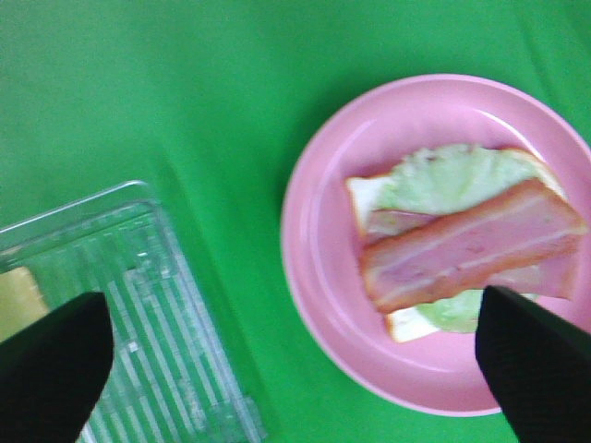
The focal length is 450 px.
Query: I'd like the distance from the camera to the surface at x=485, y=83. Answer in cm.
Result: about 27.7 cm
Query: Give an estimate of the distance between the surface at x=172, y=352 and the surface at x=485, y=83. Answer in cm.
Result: about 26.5 cm
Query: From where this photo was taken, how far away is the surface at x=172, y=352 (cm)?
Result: about 31.0 cm
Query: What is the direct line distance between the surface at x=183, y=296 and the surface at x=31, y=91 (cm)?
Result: about 16.8 cm
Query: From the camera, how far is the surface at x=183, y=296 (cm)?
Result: about 31.0 cm
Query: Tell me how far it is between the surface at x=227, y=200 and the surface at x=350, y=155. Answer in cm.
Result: about 8.8 cm
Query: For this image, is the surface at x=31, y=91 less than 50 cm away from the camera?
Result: yep
